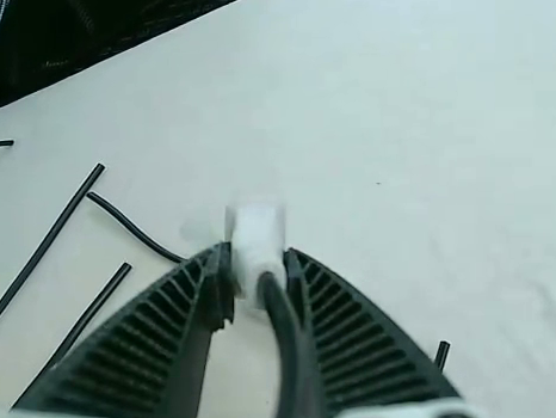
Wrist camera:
[INFO] line length the point at <255, 278> to the point at <56, 327> (centimeters): 21.4
[INFO] the point at <344, 127> depth (from camera) (centimeters): 31.3
[INFO] the point at <502, 166> camera distance (centimeters): 26.6
[INFO] shallower of the point at <337, 99> and the point at <255, 278>: point at <255, 278>
[INFO] depth reading for the point at <56, 327> (centimeters): 30.0
